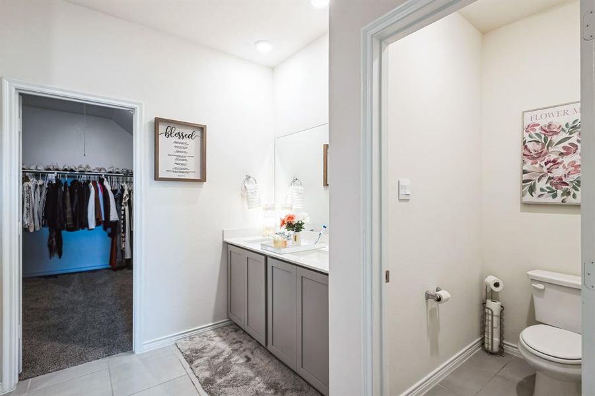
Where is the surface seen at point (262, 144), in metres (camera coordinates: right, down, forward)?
(-0.38, -0.59, 3.26)

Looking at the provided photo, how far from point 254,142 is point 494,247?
2.43 m

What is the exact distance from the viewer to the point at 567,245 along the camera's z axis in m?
2.06

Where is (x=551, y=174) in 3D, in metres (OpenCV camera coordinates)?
(1.82, -0.17, 2.13)

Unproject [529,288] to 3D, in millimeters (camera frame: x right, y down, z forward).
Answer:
(1759, 682, 2246)

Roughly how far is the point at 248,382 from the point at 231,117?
7.64ft

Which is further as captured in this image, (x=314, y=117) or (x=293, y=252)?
(x=314, y=117)

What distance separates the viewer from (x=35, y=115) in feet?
15.3

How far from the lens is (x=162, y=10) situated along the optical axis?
232cm

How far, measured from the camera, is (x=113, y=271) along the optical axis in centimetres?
505

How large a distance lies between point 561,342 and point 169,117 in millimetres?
3231

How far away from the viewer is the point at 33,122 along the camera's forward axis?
4.62 metres

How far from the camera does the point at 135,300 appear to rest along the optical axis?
2.47m

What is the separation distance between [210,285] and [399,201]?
205 cm

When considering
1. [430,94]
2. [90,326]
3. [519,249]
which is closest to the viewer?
[430,94]

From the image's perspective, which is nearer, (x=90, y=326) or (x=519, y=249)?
(x=519, y=249)

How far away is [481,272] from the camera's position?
248cm

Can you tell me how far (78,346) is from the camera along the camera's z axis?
8.29 ft

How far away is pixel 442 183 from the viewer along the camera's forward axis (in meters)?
2.02

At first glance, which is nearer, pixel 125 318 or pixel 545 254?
pixel 545 254

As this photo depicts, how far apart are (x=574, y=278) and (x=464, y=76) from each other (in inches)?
63.2

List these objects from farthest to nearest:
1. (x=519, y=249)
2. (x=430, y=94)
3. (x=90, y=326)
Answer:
(x=90, y=326) > (x=519, y=249) > (x=430, y=94)

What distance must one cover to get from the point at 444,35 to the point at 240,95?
191 centimetres
